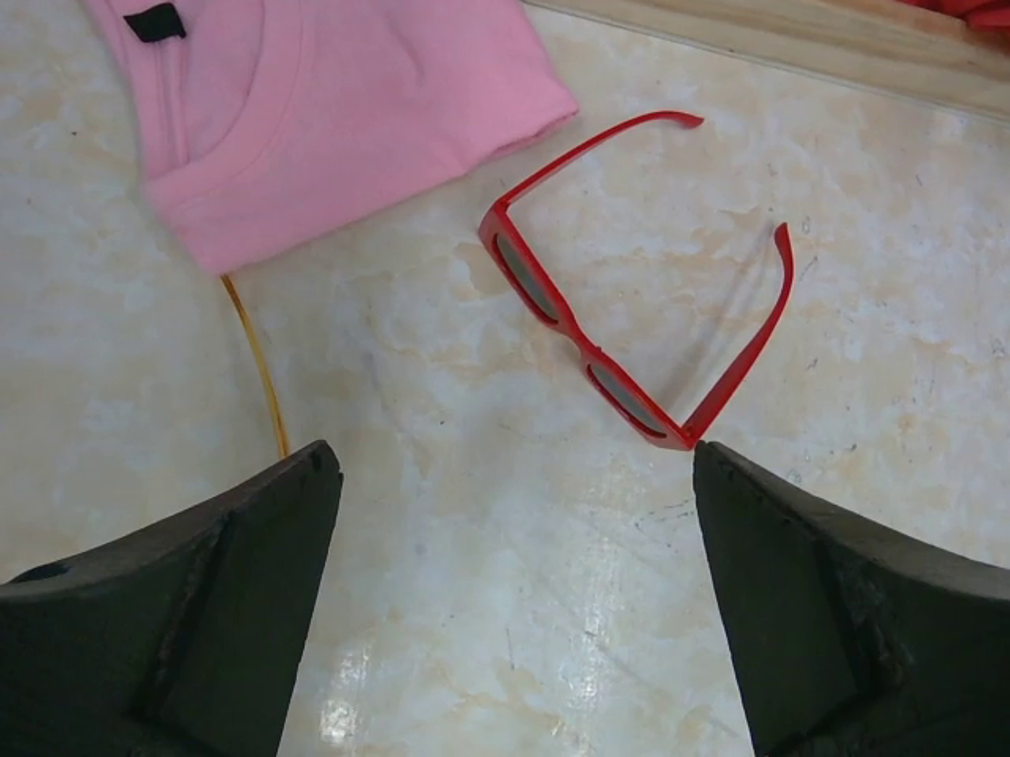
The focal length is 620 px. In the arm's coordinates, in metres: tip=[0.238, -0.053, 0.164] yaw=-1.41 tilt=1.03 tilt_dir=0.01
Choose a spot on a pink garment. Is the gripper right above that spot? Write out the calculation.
Pink garment: pixel (295, 117)
Where the gripper would land: (446, 463)
Gap right in the picture ≈ -0.073 m
Gap up in the picture ≈ 0.151 m
Picture right, in the arm's axes = (cos(yaw), sin(yaw)) = (cos(-1.41), sin(-1.41)) = (0.160, -0.987)
Picture up, in the arm's axes = (-sin(yaw), cos(yaw)) = (0.987, 0.160)
Move = gap right × picture right + gap up × picture up = -0.073 × (0.160, -0.987) + 0.151 × (0.987, 0.160) = (0.137, 0.096) m
New position = tip + move = (0.238, -0.053) + (0.137, 0.096) = (0.375, 0.043) m
Length of the move = √(0.137² + 0.096²) = 0.167 m
Lined up (within 0.02 m)? 0.167 ≥ 0.02, so no
